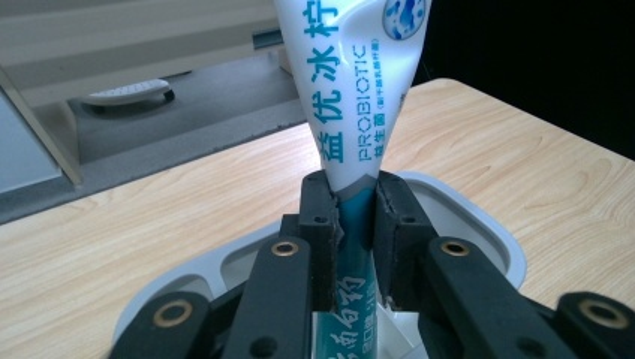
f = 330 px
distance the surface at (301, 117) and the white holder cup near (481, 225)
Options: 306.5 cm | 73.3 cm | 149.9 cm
149.9 cm
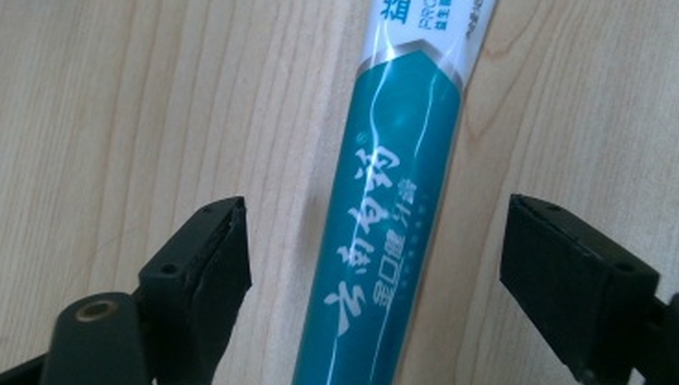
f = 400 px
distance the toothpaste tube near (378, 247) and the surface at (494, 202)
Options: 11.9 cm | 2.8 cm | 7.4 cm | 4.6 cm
4.6 cm
